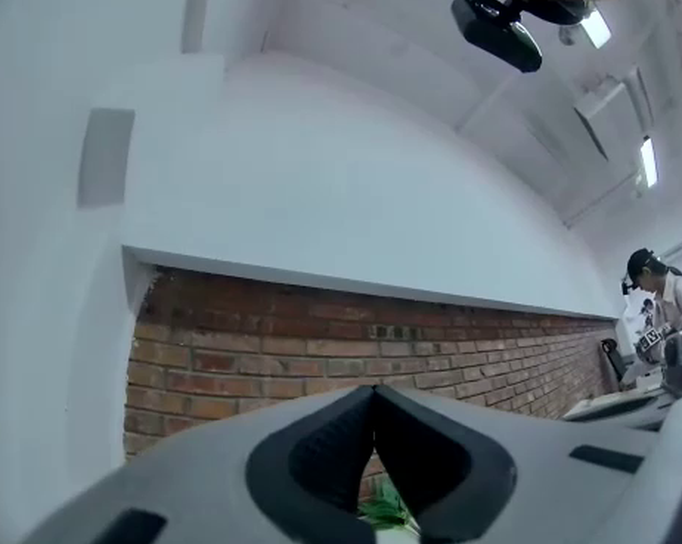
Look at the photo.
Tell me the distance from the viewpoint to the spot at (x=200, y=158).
Somewhere near 0.589 m.
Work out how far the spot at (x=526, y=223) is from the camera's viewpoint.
The camera is 1.330 m from the spot at (x=526, y=223).
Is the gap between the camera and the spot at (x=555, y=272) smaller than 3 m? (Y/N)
Y
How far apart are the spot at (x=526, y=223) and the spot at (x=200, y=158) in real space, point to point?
That's roughly 1.971 m.
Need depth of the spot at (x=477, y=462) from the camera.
I'd say 0.040 m.
